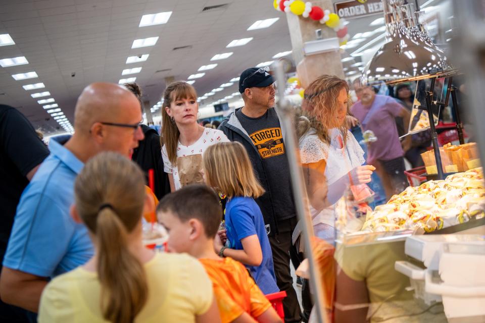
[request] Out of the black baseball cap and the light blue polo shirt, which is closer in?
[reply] the light blue polo shirt
